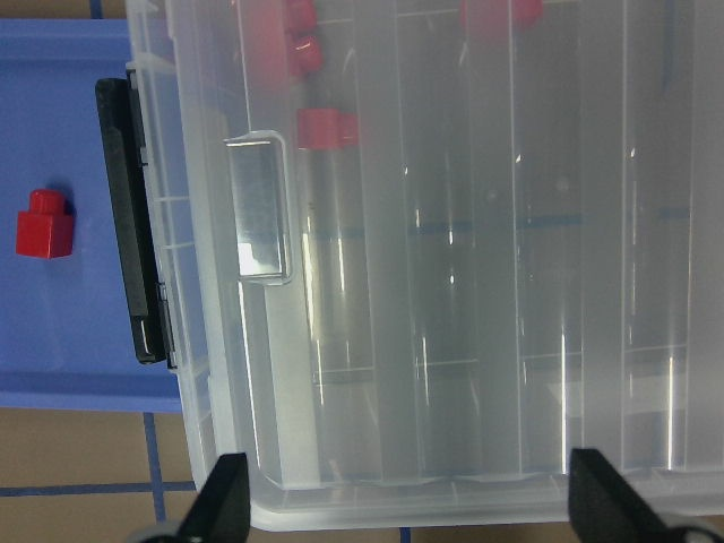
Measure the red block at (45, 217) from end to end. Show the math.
Physical span ~ 5.9 cm
Edge pixels: (43, 257), (47, 189)
Span in the image = sqrt((47 - 43)**2 + (257 - 189)**2) = 68 px
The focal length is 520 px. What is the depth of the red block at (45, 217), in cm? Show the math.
Distance from the camera = focal length * physical span / span in the image = 520 * 5.9 / 68 = 45.1 cm
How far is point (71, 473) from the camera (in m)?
0.509
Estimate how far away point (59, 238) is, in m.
0.456
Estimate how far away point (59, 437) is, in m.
0.502
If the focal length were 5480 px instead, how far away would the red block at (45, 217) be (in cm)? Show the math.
Distance from the camera = focal length * physical span / span in the image = 5480 * 5.9 / 68 = 475.5 cm
